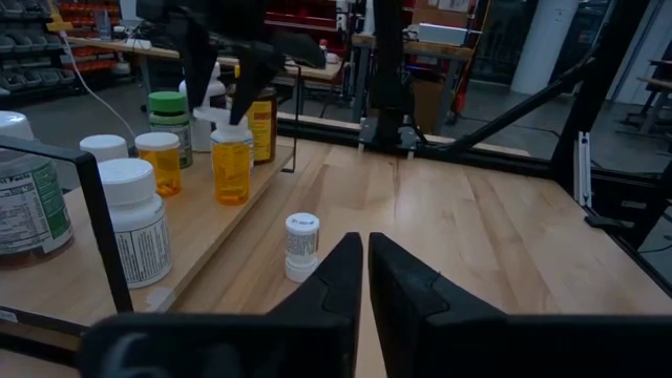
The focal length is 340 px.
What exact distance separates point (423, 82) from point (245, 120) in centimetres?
234.1

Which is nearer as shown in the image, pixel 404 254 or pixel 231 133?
pixel 404 254

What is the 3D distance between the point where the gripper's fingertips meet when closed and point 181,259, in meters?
0.255

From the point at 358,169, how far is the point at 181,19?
39.5 centimetres

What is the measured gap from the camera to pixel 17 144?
0.615 ft

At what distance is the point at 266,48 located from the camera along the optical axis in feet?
1.025

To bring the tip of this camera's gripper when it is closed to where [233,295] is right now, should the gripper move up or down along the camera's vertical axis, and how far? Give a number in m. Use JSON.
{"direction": "down", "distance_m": 0.083}

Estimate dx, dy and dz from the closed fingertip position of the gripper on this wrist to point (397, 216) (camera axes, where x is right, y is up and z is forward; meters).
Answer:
(0.078, -0.017, 0.396)

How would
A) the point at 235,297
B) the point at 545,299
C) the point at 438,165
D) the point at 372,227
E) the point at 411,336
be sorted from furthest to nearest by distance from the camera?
the point at 438,165
the point at 372,227
the point at 545,299
the point at 235,297
the point at 411,336

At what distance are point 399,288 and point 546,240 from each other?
51.0 cm

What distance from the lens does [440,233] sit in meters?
0.479

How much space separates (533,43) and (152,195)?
5318mm

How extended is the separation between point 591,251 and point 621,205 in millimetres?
302

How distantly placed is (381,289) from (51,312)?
0.909ft

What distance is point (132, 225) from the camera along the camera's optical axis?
0.248 metres

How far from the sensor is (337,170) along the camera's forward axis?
2.077ft

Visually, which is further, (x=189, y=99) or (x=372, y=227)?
(x=372, y=227)

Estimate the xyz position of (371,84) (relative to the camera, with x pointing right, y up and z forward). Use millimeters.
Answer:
(66, 218, 687)

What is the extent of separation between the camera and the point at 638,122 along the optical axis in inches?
152.58

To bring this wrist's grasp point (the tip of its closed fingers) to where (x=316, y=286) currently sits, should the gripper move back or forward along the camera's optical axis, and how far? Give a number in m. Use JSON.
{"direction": "back", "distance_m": 0.040}

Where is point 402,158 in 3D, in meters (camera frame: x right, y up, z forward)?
(0.138, 0.074, 0.732)

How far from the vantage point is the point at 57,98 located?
349.6 cm

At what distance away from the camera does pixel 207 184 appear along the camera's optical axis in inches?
17.28

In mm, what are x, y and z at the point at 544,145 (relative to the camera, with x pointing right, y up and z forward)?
(1837, 417, 3008)

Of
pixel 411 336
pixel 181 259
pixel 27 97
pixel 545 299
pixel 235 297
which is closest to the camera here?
pixel 411 336

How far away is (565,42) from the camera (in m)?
4.432

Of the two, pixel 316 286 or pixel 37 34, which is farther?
pixel 37 34
